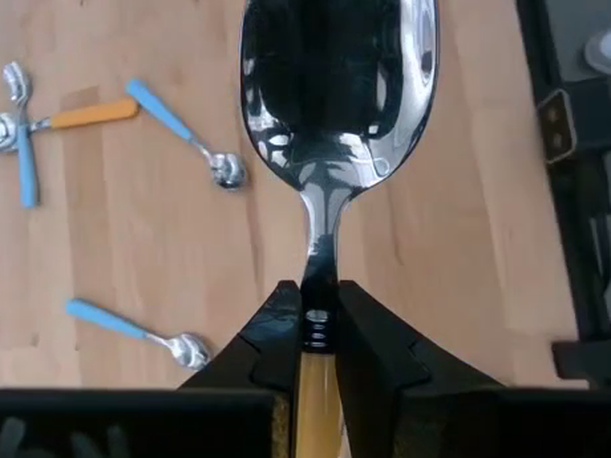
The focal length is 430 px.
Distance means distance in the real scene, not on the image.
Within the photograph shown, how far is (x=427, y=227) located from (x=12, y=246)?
405 millimetres

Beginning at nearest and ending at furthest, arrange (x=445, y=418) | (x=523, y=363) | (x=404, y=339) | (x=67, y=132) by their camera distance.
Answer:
1. (x=445, y=418)
2. (x=404, y=339)
3. (x=523, y=363)
4. (x=67, y=132)

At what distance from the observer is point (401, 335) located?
7.6 cm

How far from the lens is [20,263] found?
16.38 inches

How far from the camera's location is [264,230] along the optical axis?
0.368 metres

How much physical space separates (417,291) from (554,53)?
0.206 m

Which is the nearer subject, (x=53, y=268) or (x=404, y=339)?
(x=404, y=339)

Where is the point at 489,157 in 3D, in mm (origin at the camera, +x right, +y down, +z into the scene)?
(139, -54, 338)

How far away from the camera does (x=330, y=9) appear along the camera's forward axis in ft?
0.297

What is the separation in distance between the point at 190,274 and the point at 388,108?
0.314m

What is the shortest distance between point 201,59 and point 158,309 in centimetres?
23.5

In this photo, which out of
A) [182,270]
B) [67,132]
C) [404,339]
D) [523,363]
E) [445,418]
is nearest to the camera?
[445,418]

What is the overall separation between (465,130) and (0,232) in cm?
45.7

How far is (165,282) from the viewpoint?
15.07 inches

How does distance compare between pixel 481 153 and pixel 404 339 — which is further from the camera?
pixel 481 153

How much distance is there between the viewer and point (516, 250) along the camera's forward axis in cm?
33.0

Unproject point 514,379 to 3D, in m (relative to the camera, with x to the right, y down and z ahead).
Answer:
(0.151, 0.109, 0.323)

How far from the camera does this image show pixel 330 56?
0.305ft

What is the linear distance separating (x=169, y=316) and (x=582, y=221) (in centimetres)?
33.7

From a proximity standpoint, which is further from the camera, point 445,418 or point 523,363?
point 523,363

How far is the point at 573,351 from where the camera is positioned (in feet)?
1.016

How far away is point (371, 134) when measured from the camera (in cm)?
9.7

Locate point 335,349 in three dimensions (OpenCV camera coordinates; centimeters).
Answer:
(0.6, 2.7, 9.5)
